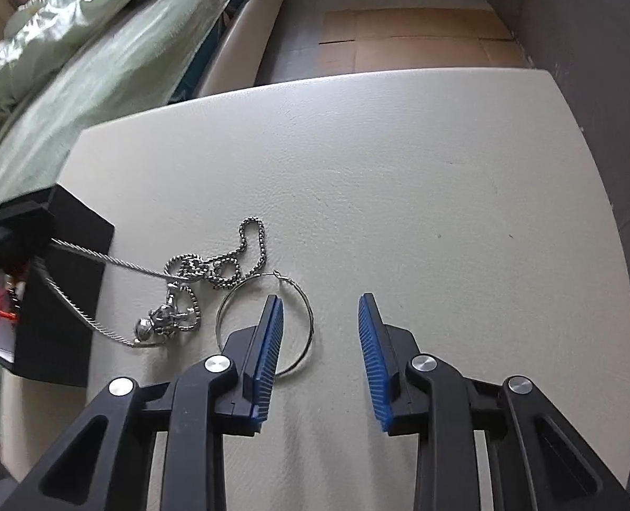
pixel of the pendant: <155, 324>
